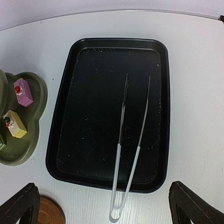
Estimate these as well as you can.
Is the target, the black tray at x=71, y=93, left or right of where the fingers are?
Left!
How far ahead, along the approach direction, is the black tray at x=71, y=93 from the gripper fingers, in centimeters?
29.0 centimeters more.
